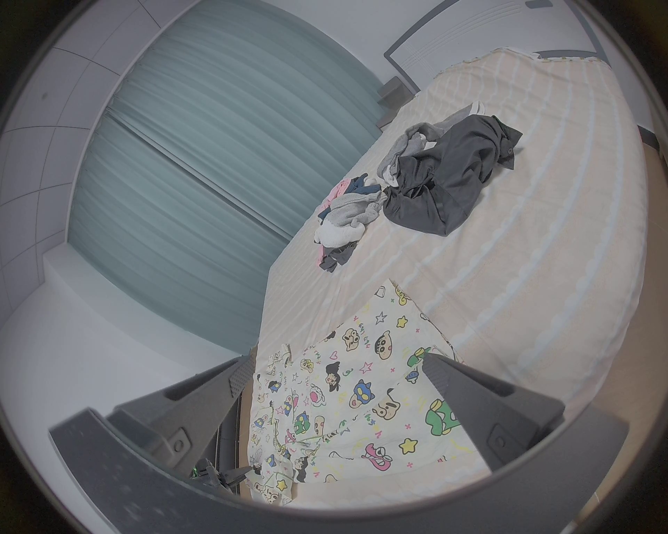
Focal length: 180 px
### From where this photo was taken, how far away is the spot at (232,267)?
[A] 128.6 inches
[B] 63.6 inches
[B]

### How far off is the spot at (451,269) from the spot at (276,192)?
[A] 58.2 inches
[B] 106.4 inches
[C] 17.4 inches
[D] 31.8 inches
[A]

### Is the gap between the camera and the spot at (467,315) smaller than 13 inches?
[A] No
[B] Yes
[B]

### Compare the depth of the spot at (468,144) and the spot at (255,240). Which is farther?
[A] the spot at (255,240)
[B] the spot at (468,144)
[A]

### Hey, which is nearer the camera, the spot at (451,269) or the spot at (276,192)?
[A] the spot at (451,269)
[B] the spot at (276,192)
[A]

